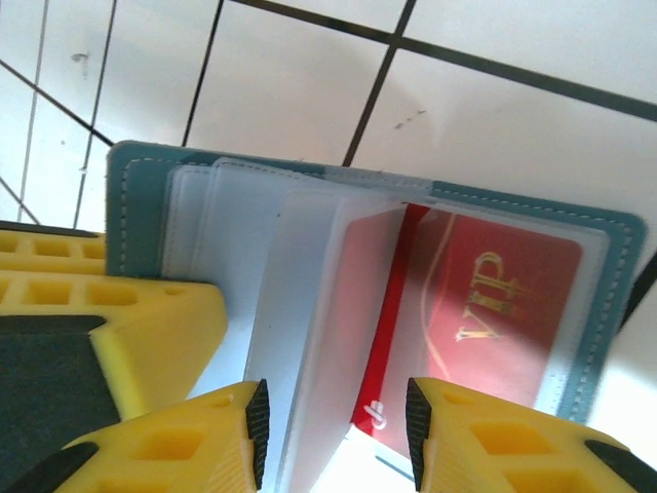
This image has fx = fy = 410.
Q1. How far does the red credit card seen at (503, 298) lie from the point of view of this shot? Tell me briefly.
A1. The camera is 12.3 cm from the red credit card seen at (503, 298).

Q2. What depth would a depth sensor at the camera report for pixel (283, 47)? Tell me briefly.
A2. 17.2 cm, roughly.

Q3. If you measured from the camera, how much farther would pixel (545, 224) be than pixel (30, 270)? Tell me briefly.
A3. Pixel (545, 224) sits 2.1 cm further back.

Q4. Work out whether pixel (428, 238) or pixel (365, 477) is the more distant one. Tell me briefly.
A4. It would be pixel (365, 477).

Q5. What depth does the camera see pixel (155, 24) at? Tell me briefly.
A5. The depth is 22.5 cm.

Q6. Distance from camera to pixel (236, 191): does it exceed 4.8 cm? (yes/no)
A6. yes

